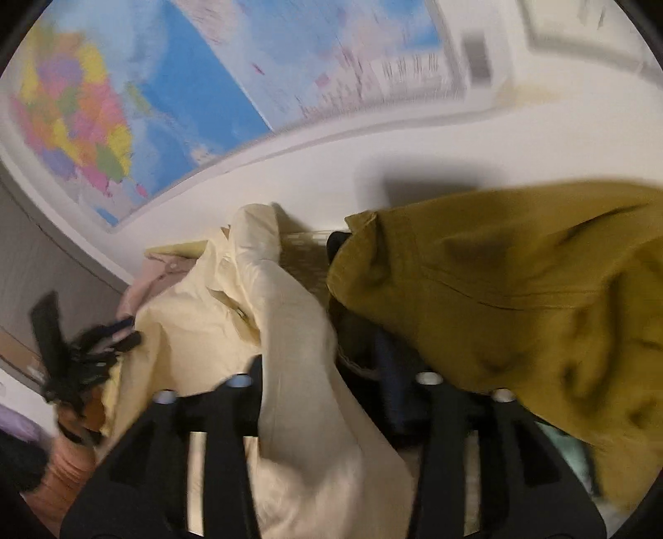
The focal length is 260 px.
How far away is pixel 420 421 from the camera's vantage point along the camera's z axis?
65 mm

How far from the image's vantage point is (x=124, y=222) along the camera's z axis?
0.40m

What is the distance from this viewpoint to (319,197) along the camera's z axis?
0.706 feet

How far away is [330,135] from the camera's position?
15.3 centimetres

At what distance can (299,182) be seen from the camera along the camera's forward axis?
0.20 meters

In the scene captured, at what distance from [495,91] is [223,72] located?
0.17 m

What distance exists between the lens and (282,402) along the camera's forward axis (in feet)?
0.25

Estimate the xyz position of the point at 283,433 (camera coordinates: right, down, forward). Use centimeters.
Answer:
(-1.6, 5.1, 6.8)

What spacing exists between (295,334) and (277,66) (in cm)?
14.8

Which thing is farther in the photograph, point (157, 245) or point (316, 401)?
point (157, 245)

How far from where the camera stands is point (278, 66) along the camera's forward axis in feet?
0.37

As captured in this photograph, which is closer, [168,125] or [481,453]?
[481,453]

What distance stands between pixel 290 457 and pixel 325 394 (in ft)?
0.09

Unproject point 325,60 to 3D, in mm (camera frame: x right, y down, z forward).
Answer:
(-4, -116, 105)

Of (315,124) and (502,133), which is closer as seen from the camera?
(502,133)

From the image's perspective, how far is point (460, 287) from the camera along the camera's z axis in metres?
0.14

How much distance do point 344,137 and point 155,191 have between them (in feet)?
0.89
